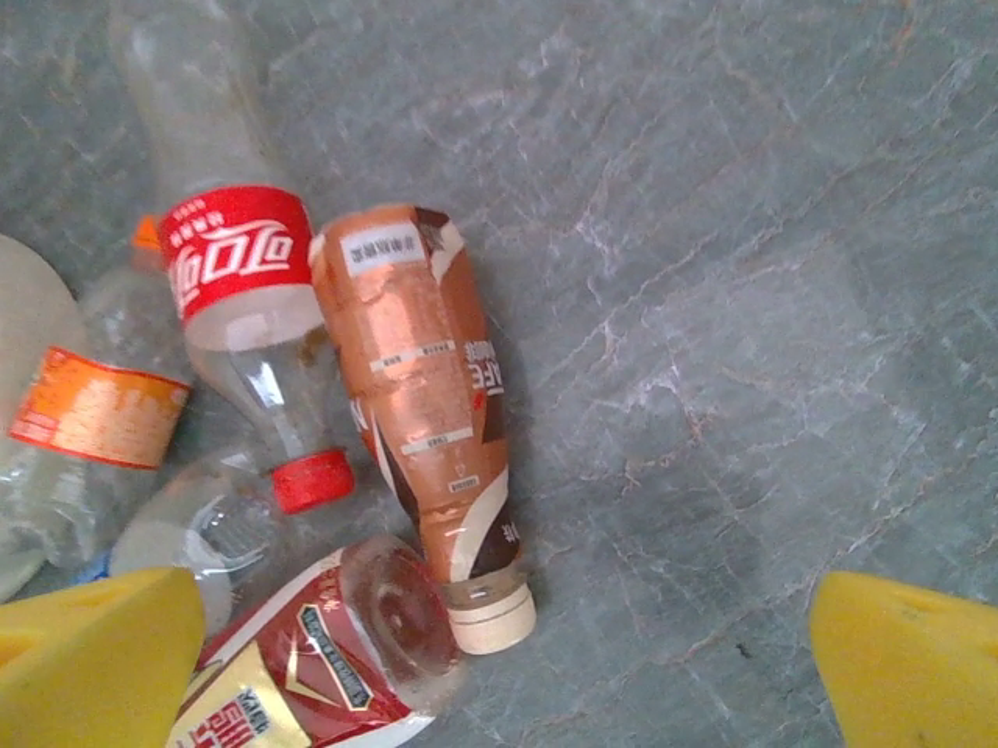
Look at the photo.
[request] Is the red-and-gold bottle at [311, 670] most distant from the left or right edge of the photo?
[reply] right
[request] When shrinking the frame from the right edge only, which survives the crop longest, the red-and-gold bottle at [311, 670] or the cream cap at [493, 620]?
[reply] the red-and-gold bottle
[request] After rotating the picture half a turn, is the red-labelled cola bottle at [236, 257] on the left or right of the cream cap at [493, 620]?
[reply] right
